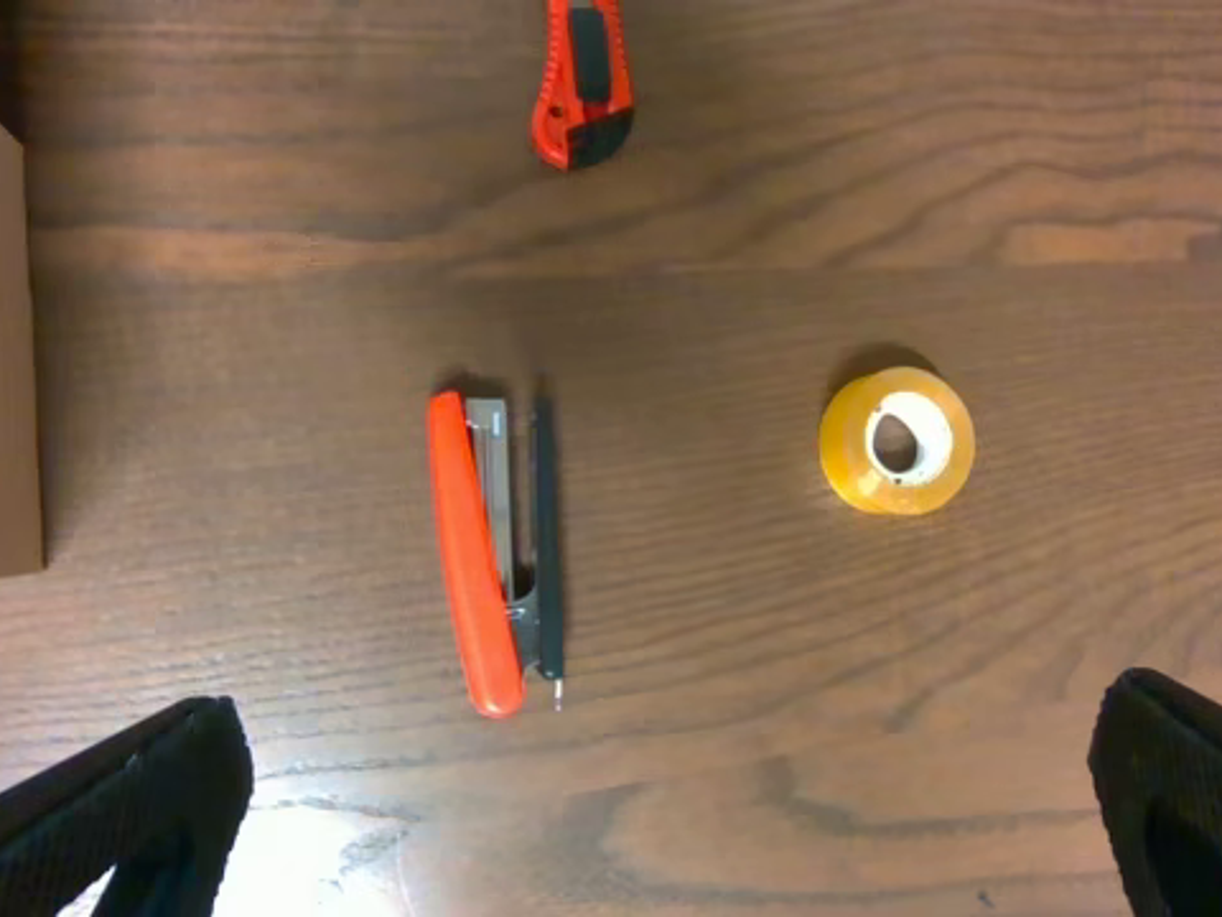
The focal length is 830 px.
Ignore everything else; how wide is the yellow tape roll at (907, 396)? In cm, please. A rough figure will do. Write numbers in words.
six centimetres
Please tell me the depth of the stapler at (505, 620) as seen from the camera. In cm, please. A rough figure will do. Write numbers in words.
twenty-six centimetres
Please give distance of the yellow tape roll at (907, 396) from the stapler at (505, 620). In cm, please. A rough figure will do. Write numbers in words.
seventeen centimetres
